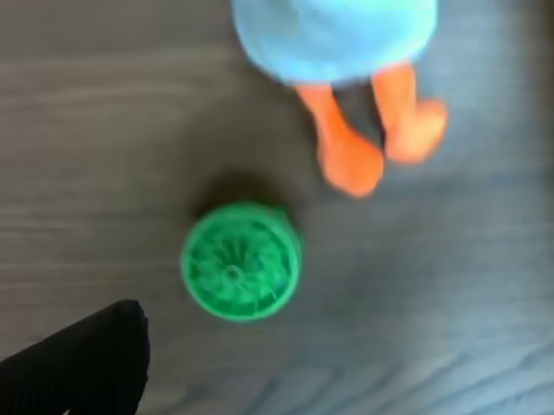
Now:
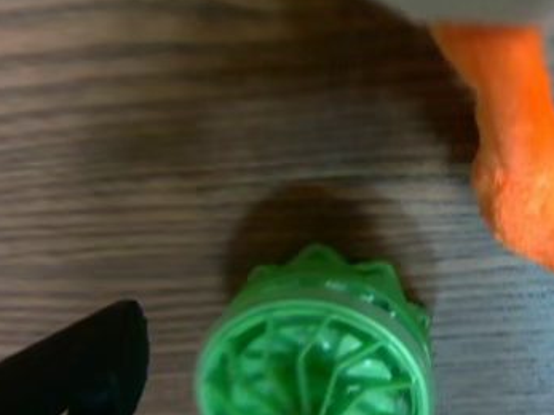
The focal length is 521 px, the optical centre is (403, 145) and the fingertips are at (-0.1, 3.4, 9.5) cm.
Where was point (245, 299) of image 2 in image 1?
[208, 215]
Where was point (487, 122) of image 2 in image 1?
[317, 126]
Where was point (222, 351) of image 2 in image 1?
[197, 238]
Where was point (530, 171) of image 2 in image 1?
[335, 145]
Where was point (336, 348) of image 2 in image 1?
[252, 234]
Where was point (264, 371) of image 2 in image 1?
[217, 247]
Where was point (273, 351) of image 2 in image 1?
[223, 239]
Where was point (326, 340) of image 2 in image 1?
[247, 232]
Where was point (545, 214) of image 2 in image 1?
[343, 164]
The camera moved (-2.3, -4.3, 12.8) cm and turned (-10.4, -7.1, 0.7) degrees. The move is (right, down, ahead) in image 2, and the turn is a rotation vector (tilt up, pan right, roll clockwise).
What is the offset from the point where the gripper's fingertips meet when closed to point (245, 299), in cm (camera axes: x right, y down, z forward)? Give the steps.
In image 1: (208, 215)
Lens distortion: small
Corrected for the turn = (208, 215) rotated by (10.4, 7.1, -0.7) degrees = (280, 121)
Shift in y = 121 − 299 = -178 px
Pixels from centre = 121 − 145 = -24 px
Depth = (focal length × move down − pixels from centre × move ahead) ÷ shift = (521 × (-4.3) − (-24) × 12.8) ÷ (-178) = (-2240.3 − (-307.2)) ÷ (-178) = -1933.1 ÷ (-178) = 10.9 cm
Right of the camera = (x − centre x) × depth ÷ focal length = (245 − 403) × 10.9 ÷ 521 = -3.3 cm
Down from the camera = (y − centre y) × depth ÷ focal length = (299 − 145) × 10.9 ÷ 521 = 3.2 cm
From the fingertips = (right, down, depth) − fingertips = (-3.3, 3.2, 10.9) − (-0.1, 3.4, 9.5) = (-3.2, -0.2, 1.4) cm
Between the fingers? maybe
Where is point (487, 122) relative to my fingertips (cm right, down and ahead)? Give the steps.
In image 1: (317, 126)
Lens distortion: small
Corrected for the turn = (317, 126) rotated by (10.4, 7.1, -0.7) degrees = (380, 31)
Shift in x = 380 − 487 = -107 px
Pixels from centre = 380 − 403 = -23 px
Depth = (focal length × move right − pixels from centre × move ahead) ÷ shift = (521 × (-2.3) − (-23) × 12.8) ÷ (-107) = (-1198.3 − (-294.4)) ÷ (-107) = -903.9 ÷ (-107) = 8.4 cm
Right of the camera = (x − centre x) × depth ÷ focal length = (487 − 403) × 8.4 ÷ 521 = 1.4 cm
Down from the camera = (y − centre y) × depth ÷ focal length = (122 − 145) × 8.4 ÷ 521 = -0.4 cm
From the fingertips = (right, down, depth) − fingertips = (1.4, -0.4, 8.4) − (-0.1, 3.4, 9.5) = (1.5, -3.8, -1.1) cm
Between the fingers? no
